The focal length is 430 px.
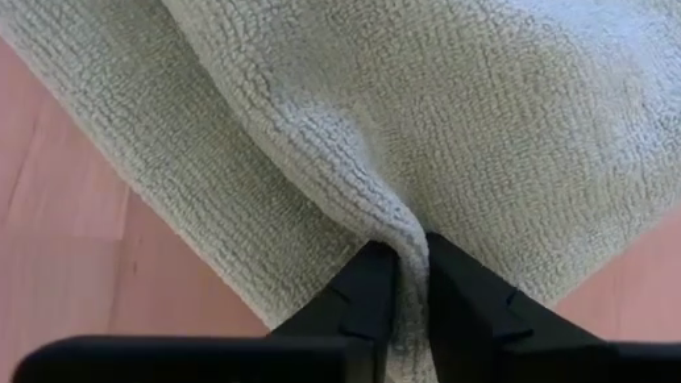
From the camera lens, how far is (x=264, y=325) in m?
0.11

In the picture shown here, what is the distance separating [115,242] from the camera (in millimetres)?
107

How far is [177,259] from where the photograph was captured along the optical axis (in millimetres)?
108

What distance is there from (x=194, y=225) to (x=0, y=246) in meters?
0.04

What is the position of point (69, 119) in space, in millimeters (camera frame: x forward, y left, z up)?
(106, 65, 18)

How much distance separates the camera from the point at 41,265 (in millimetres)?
105

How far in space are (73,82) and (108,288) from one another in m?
0.05

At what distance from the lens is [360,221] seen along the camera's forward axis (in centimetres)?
9.9

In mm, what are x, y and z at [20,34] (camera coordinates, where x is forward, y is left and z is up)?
(102, 74, 36)

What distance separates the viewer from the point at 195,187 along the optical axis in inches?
4.13

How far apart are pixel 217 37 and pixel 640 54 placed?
116 mm

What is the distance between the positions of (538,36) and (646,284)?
0.08 meters

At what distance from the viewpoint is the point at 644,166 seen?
4.43 inches

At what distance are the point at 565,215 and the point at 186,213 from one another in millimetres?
97

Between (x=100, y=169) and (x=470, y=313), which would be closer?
(x=470, y=313)

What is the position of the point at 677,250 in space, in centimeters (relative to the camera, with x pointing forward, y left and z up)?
(12.3, -10.3, -1.8)

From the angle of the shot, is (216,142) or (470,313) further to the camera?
(216,142)

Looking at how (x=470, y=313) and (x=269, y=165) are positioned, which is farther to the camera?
(x=269, y=165)

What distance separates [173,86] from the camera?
106 millimetres

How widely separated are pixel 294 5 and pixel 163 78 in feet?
0.12

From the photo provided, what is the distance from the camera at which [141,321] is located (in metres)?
0.11
